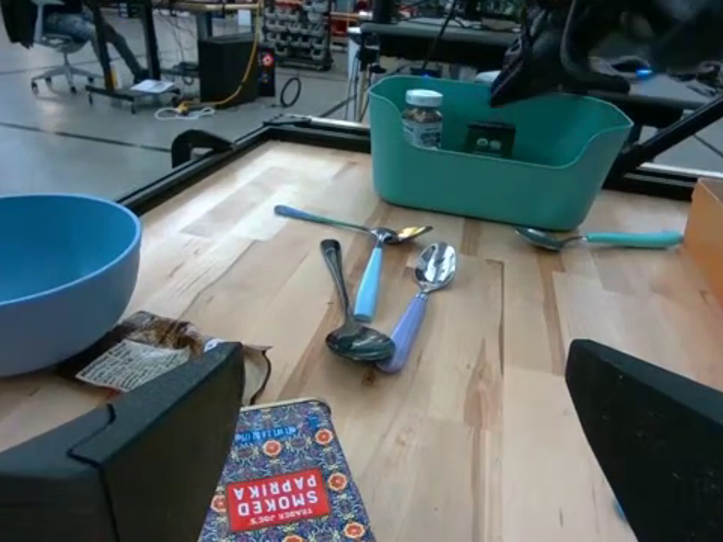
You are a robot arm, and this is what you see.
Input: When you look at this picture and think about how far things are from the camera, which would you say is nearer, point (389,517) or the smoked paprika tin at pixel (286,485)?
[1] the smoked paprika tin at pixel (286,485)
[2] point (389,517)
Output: [1] the smoked paprika tin at pixel (286,485)
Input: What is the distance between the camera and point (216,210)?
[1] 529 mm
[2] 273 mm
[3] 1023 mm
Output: [1] 529 mm
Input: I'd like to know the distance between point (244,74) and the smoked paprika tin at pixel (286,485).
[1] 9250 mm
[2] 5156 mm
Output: [2] 5156 mm
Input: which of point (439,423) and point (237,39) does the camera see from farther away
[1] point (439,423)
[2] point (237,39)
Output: [2] point (237,39)
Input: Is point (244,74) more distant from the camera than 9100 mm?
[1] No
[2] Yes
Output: [1] No
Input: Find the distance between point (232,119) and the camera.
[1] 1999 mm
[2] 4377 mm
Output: [2] 4377 mm
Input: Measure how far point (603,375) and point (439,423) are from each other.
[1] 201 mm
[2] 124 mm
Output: [1] 201 mm
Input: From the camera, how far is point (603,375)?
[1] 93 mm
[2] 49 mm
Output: [1] 93 mm
